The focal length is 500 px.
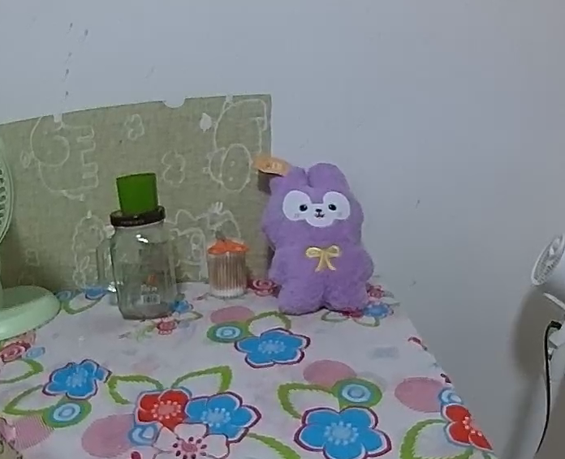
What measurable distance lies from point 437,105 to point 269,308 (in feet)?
1.343

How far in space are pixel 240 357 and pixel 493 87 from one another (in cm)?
58.3

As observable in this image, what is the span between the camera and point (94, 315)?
0.653m

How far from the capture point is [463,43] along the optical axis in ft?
2.372

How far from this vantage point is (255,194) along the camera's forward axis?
0.755 metres

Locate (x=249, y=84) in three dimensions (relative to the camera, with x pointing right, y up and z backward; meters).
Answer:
(-0.045, 0.215, -0.717)

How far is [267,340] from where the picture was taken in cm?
56.7

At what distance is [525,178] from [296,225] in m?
0.422

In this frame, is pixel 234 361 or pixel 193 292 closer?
pixel 234 361

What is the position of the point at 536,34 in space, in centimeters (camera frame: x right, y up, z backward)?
(42.6, 34.9, -72.5)

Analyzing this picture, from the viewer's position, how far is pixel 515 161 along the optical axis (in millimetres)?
774

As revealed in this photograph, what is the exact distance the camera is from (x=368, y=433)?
394 mm

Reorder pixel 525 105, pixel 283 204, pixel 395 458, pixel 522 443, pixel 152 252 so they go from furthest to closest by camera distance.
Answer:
pixel 522 443 → pixel 525 105 → pixel 283 204 → pixel 152 252 → pixel 395 458

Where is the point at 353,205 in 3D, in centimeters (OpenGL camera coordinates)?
(9.8, 3.5, -69.2)

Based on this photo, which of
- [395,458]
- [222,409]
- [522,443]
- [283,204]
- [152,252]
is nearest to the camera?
[395,458]

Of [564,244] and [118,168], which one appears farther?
[118,168]

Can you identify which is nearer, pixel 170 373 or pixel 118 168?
pixel 170 373

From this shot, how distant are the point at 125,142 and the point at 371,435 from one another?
1.791ft

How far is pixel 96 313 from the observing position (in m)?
0.661

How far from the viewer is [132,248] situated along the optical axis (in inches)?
24.23

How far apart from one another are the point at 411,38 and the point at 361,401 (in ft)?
1.801

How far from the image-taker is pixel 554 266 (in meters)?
0.653

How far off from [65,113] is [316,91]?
0.374 meters
